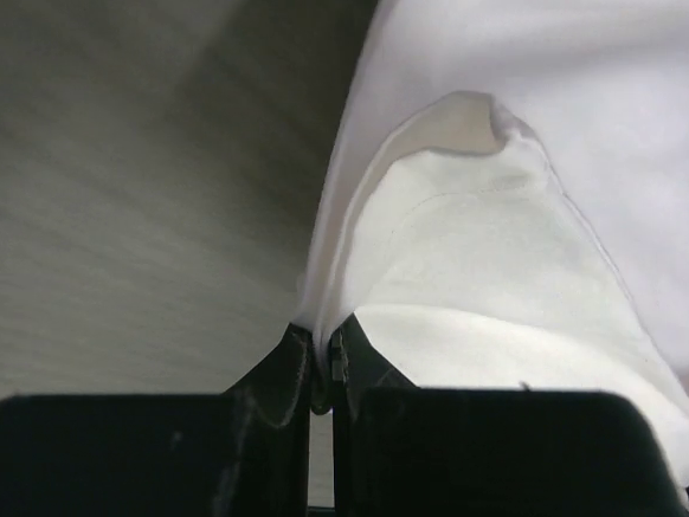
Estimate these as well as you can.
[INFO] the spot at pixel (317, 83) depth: 20.1 centimetres
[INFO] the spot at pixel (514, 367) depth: 31.4 centimetres
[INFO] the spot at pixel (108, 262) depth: 19.4 centimetres
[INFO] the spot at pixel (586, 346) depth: 33.3 centimetres
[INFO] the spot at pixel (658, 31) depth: 23.8 centimetres
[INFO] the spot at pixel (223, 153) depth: 19.5 centimetres
